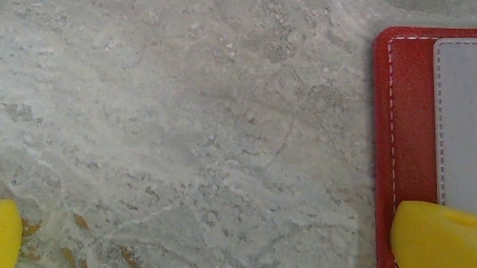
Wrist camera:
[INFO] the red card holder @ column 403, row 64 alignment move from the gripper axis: 5.1 centimetres to the right, 3.4 centimetres up
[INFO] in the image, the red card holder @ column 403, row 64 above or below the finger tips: above
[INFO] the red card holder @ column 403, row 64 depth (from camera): 9.7 centimetres
